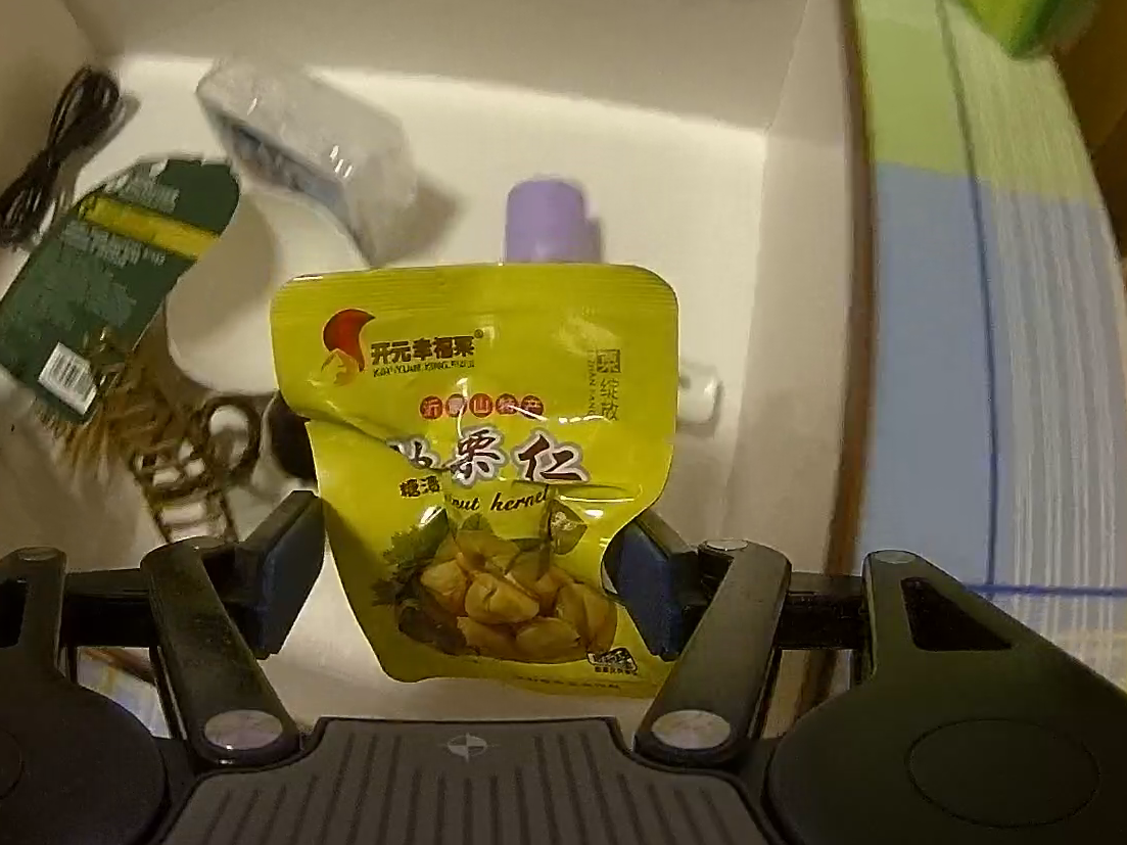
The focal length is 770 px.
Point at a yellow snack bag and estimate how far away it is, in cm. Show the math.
Pixel: (494, 415)
Edges: (474, 266), (474, 675)
Apparent size = 675 − 266 = 409 px
True size ≈ 7.8 cm
Depth = focal length × true size ÷ apparent size = 770 × 7.8 ÷ 409 = 14.7 cm
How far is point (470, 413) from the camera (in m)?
0.14
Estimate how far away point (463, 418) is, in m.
0.14
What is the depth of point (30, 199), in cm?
30.7
